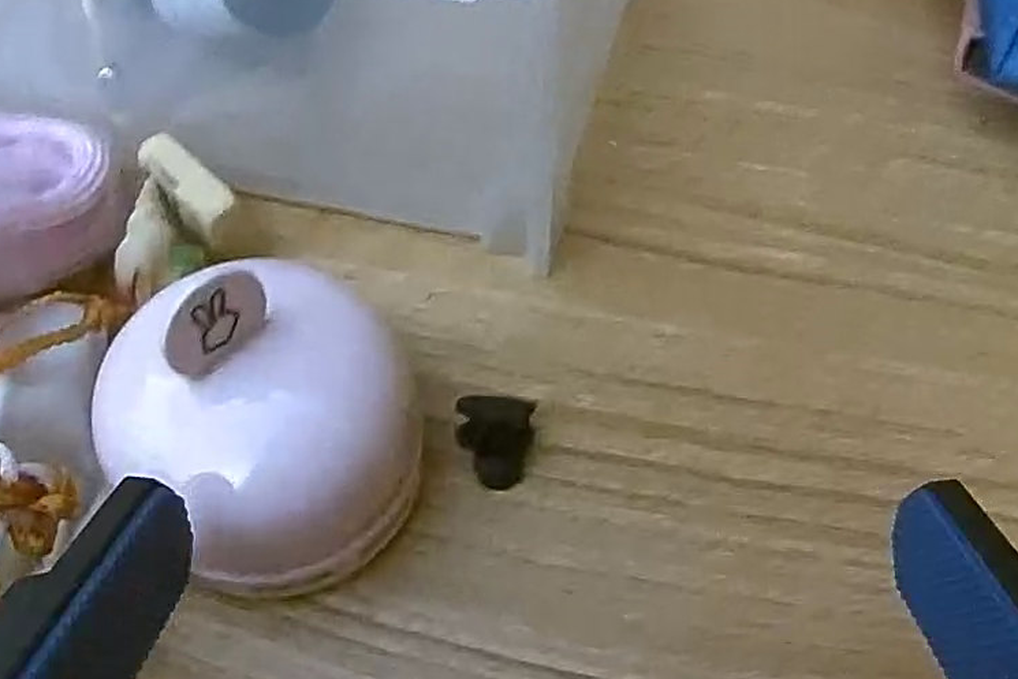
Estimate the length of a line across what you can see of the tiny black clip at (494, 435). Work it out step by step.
True size ≈ 1.9 cm
Edge pixels: (492, 491), (497, 395)
Size in pixels = √((497 - 492)² + (491 - 395)²) = 96 px
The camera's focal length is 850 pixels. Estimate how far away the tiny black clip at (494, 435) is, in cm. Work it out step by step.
Distance = focal length · true size / size in pixels = 850 · 1.9 / 96 = 16.8 cm
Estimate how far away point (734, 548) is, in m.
0.156
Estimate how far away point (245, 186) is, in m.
0.217
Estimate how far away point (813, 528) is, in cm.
15.8
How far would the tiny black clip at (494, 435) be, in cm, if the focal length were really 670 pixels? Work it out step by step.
Distance = focal length · true size / size in pixels = 670 · 1.9 / 96 = 13.3 cm
